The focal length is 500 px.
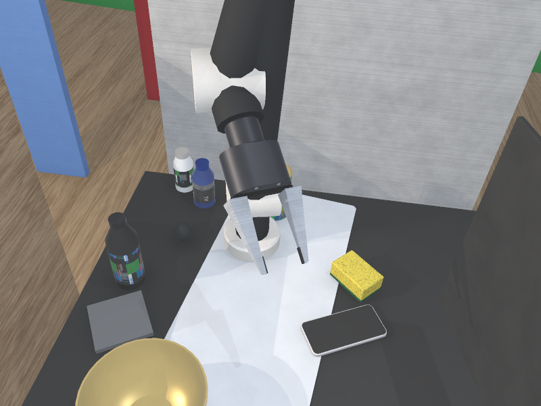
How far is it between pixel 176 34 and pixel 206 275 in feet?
1.91

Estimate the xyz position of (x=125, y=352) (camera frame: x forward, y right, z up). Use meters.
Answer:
(0.788, -0.230, -0.238)

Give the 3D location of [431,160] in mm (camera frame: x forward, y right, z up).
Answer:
(1317, 428, 112)

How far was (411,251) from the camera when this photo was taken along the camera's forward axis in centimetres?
106.4

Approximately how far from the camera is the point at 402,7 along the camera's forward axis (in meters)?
1.07

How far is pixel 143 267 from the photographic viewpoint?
955mm

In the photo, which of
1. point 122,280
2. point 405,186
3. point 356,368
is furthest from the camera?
point 405,186

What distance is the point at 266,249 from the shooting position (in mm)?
1007

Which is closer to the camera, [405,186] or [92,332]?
[92,332]

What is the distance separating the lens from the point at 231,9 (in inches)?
24.18

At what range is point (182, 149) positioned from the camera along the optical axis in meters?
1.12

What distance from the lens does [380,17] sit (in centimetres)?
108.8

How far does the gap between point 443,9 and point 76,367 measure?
3.288 feet

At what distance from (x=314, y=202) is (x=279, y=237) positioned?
6.71 inches

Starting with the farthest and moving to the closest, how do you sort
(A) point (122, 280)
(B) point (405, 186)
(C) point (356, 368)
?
(B) point (405, 186), (A) point (122, 280), (C) point (356, 368)

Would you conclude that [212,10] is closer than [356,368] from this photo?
No

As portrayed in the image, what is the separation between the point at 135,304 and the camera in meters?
0.92

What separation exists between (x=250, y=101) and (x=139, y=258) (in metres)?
0.41

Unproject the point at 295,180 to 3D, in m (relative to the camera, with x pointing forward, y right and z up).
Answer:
(1.426, 0.071, 0.065)

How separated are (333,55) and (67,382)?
2.856 feet

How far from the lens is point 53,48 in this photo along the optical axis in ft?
5.84

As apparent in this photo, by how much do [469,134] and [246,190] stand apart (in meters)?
0.81
